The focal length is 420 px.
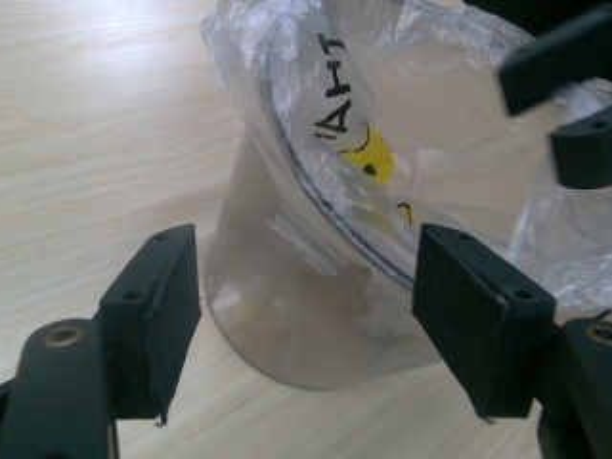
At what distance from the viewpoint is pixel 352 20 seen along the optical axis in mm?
193

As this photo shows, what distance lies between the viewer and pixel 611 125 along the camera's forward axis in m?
0.126

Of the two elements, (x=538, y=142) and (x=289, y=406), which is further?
(x=289, y=406)

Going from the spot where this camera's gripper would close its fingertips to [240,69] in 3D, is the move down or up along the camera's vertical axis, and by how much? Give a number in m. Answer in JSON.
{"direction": "up", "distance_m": 0.063}

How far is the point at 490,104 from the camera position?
0.207 m

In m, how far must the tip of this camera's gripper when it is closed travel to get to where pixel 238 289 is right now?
0.111

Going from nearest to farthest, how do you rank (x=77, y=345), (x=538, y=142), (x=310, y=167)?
(x=77, y=345) < (x=310, y=167) < (x=538, y=142)

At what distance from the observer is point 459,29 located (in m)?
0.203

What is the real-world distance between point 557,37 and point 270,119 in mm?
117

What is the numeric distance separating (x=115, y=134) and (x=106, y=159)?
0.024 meters

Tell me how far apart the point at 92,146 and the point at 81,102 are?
4.2cm

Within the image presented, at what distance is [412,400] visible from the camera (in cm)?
27.6

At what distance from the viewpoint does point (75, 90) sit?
29.4cm

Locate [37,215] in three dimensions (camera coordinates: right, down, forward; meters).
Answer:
(-0.163, -0.009, 0.236)

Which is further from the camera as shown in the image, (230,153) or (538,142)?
(230,153)

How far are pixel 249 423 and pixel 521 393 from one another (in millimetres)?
187

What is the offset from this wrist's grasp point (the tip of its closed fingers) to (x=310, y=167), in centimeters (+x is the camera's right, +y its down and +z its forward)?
(0.2, -2.6, 0.9)

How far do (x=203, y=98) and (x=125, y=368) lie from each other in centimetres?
31.2

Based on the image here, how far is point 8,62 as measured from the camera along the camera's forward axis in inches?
11.17

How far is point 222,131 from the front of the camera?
0.330m

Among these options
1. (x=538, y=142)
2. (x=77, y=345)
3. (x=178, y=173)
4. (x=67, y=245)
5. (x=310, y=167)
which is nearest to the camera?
(x=77, y=345)

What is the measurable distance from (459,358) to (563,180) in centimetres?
8.6

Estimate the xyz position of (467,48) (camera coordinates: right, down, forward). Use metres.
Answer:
(0.076, -0.086, 0.203)

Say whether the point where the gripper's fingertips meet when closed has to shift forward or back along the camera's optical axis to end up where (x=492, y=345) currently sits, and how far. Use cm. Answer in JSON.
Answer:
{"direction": "back", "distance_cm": 4.1}

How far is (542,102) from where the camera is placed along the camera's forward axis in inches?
6.83

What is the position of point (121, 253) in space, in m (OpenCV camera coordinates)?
(-0.114, 0.015, 0.245)
